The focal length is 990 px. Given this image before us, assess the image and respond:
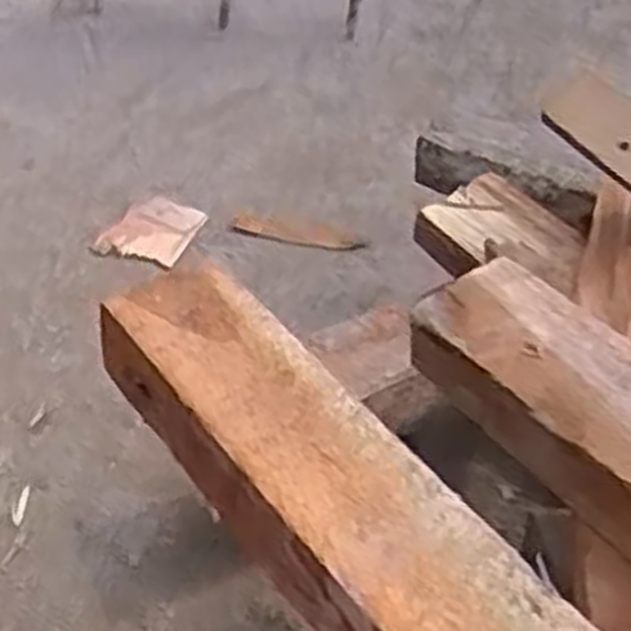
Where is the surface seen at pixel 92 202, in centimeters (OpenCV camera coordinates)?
(-19.7, -9.9, 86.3)

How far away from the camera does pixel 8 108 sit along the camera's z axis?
0.98m

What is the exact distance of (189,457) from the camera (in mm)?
370

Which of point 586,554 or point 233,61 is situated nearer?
point 586,554

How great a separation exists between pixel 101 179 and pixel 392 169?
302 mm

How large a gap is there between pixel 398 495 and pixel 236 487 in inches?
2.17

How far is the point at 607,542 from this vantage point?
390mm

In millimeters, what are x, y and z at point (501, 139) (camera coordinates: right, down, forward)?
(133, -126, 718)

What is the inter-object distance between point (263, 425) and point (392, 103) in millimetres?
882

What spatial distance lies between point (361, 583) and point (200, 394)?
90 millimetres

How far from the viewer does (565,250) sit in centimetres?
58.7

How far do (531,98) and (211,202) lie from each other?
0.51 m

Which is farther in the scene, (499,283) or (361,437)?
(499,283)

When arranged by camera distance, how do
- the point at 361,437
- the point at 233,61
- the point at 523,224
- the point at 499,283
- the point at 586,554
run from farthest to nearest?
the point at 233,61 → the point at 523,224 → the point at 499,283 → the point at 586,554 → the point at 361,437

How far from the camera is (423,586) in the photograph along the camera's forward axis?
319 millimetres

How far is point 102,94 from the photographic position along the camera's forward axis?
3.451 ft

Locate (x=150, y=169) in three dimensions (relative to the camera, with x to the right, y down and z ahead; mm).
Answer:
(-160, -141, 944)

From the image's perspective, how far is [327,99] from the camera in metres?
1.10

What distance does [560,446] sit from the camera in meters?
0.39

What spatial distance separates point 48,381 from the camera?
2.181 ft

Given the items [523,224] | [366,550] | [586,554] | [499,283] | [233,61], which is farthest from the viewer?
[233,61]

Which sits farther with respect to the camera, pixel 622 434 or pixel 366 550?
pixel 622 434

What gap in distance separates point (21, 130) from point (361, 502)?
72.7cm
